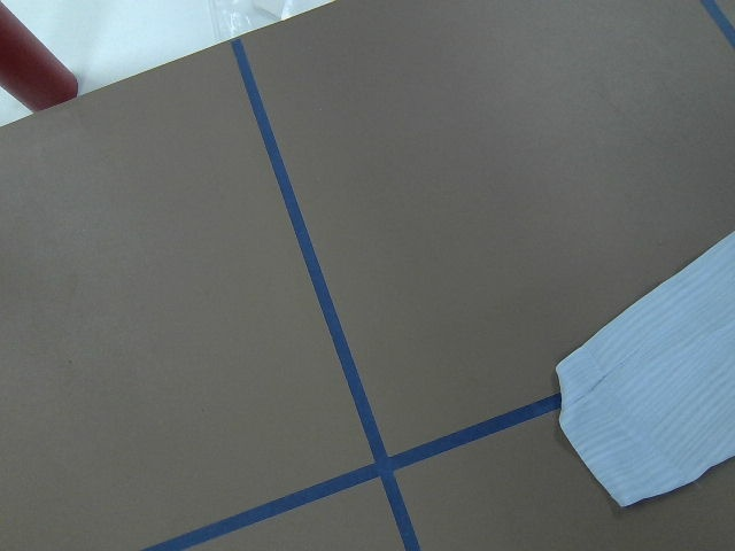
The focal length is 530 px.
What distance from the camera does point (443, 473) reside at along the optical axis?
1.255ft

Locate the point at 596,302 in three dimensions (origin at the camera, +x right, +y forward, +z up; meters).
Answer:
(0.173, 0.404, -0.018)

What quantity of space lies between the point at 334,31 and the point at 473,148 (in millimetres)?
173

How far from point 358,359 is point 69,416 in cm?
23.2

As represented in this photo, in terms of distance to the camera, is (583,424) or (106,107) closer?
(583,424)

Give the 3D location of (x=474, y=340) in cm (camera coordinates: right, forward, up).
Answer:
(8.1, 40.5, -4.7)

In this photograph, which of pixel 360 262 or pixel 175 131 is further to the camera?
pixel 175 131

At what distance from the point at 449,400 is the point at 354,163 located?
0.686ft

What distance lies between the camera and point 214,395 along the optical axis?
412 millimetres

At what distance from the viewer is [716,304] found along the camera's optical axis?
0.393m

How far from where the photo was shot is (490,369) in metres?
0.399

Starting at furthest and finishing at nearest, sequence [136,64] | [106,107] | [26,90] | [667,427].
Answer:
[136,64], [26,90], [106,107], [667,427]

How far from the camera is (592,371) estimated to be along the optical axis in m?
0.388

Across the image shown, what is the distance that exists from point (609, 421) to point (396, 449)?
152 millimetres

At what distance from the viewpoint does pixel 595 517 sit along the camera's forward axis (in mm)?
367

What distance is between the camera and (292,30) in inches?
19.48

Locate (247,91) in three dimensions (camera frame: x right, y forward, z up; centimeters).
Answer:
(-10.9, 48.2, 16.9)

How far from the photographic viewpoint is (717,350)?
0.385 meters

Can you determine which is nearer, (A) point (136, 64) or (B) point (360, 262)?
(B) point (360, 262)

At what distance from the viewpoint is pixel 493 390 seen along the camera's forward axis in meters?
0.394

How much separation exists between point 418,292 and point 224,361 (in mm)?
161

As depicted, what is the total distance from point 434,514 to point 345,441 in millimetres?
81

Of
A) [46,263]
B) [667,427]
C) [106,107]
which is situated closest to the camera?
[667,427]
